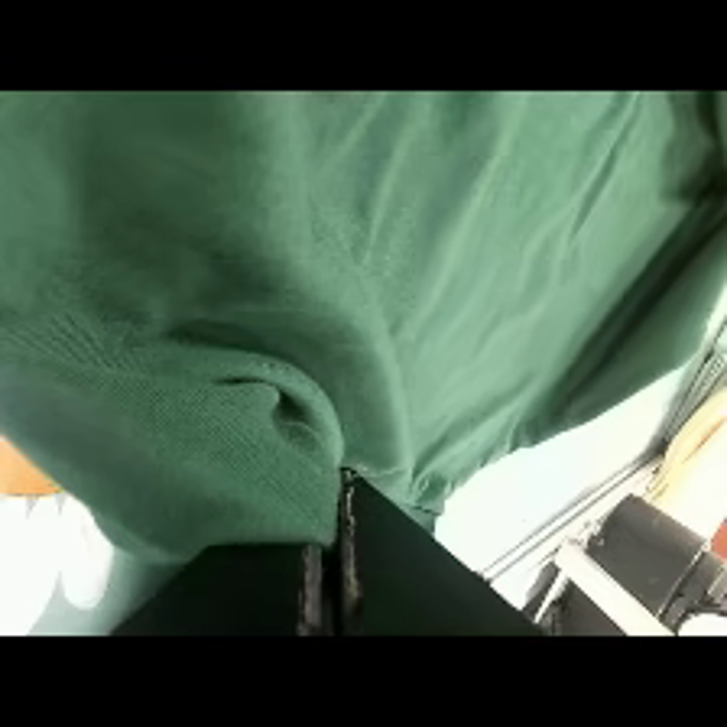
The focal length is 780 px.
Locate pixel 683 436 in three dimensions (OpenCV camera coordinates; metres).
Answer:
(0.315, 0.055, 0.714)

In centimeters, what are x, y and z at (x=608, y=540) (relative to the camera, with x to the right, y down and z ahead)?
(21.6, 13.2, 62.4)

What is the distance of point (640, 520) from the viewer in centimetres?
62.9

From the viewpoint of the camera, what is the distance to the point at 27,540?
0.177 m

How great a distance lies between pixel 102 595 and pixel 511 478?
284 mm

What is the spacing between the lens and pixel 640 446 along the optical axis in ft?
2.191

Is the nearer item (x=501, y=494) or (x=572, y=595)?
(x=501, y=494)

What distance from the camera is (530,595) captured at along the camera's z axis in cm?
60.0

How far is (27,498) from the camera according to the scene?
17.0cm

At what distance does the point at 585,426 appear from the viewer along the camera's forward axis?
50.0 cm

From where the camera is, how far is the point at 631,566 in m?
0.610

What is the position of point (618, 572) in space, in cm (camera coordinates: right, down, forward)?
(21.9, 15.5, 61.1)

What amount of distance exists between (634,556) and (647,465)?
114 millimetres

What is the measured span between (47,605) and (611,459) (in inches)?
19.89

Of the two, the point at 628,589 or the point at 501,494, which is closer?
the point at 501,494

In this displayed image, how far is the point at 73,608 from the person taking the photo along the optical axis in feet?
0.648

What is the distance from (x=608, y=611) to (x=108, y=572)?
1.445 feet

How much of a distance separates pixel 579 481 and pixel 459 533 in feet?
0.596

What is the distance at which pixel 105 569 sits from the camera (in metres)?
0.200

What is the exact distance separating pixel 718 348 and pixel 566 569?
268 millimetres
